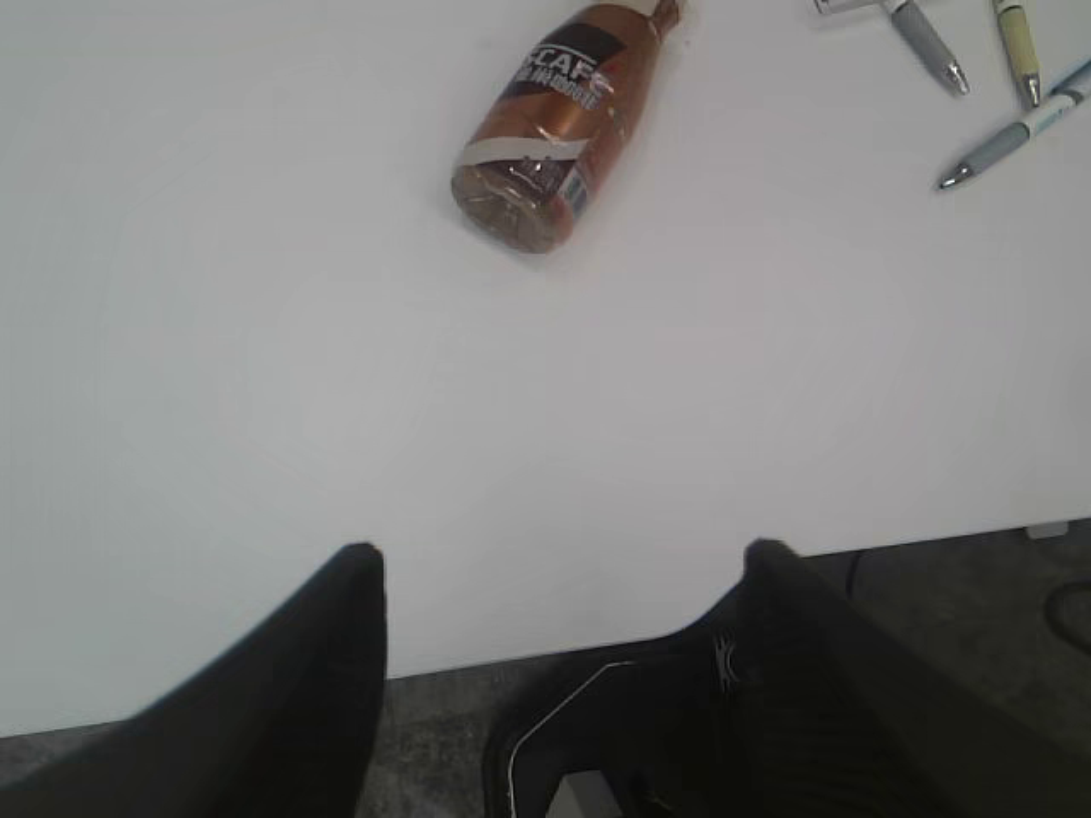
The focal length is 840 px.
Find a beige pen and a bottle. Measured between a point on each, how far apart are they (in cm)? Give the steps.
Beige pen: at (1025, 75), depth ≈ 43.4 cm
Bottle: at (536, 162), depth ≈ 33.9 cm
Difference in the image plane ≈ 25.9 cm
Depth difference = 43.4 − 33.9 = 9.5 cm
Distance = √(difference in the image plane² + depth difference²) = √(25.9² + 9.5²) = 27.6 cm
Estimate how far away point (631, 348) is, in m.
0.39
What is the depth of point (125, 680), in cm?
33.4
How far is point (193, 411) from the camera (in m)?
0.36
